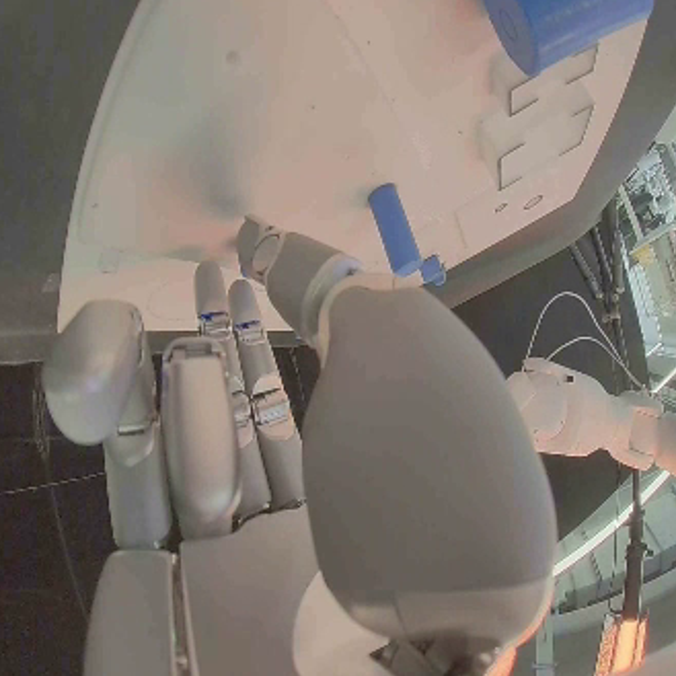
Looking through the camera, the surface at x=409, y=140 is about 12.5 cm away.
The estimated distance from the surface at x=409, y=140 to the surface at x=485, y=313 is 67.5 cm.
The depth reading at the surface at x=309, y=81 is 8.2 cm.
